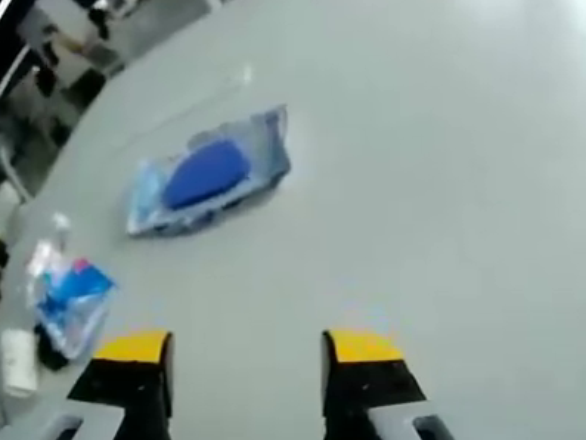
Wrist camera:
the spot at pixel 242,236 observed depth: 26 centimetres
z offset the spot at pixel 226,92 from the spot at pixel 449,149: 20 centimetres
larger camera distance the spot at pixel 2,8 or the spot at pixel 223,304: the spot at pixel 2,8
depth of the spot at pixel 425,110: 24 centimetres
